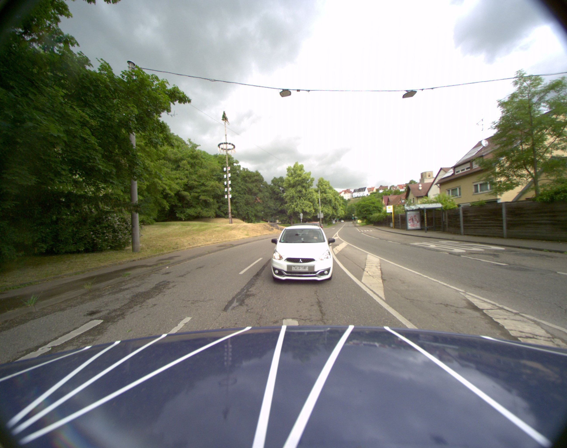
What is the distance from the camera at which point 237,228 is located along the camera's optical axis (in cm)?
2639

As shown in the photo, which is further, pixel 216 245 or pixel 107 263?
pixel 216 245

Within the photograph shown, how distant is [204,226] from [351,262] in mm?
24120

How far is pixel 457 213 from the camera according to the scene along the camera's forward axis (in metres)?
15.1

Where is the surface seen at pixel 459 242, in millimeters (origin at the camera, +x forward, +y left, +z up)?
(12076, -10614, -1009)

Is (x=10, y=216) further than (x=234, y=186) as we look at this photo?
No

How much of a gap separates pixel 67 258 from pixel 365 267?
13066 millimetres

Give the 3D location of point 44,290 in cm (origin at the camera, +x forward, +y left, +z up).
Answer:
(543, 656, -174)

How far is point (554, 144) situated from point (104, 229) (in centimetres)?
2236

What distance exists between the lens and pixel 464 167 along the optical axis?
86.8 feet

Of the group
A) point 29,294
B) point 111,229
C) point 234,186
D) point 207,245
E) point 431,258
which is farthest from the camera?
point 234,186

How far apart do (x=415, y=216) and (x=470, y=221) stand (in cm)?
899

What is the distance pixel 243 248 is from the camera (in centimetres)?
1401

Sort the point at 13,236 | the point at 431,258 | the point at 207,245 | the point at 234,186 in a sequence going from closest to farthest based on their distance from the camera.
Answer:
the point at 13,236, the point at 431,258, the point at 207,245, the point at 234,186

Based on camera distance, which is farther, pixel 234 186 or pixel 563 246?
pixel 234 186

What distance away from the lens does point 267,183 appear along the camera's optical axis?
6183 cm

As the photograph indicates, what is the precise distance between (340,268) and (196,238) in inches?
521

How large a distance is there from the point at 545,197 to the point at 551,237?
6.19ft

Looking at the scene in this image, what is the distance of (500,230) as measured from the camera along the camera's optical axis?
38.2 ft

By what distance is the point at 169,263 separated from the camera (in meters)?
8.61

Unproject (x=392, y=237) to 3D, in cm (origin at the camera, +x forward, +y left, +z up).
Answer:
(1814, -987, -103)

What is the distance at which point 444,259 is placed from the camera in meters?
8.35

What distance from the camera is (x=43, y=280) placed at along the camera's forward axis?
606 cm
